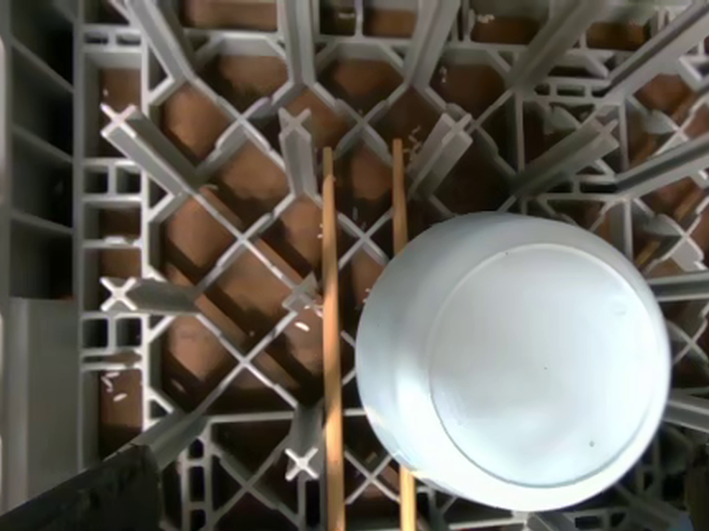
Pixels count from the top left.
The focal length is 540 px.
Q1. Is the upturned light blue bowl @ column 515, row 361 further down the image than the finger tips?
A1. no

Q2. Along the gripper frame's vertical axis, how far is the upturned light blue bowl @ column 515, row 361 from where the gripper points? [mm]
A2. 22 millimetres down

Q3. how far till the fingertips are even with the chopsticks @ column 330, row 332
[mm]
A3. 135 millimetres

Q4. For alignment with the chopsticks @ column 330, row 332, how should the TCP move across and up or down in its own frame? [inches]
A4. 1.4 inches to the left, then 1.6 inches down

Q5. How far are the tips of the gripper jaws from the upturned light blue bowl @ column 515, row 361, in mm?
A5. 88 millimetres

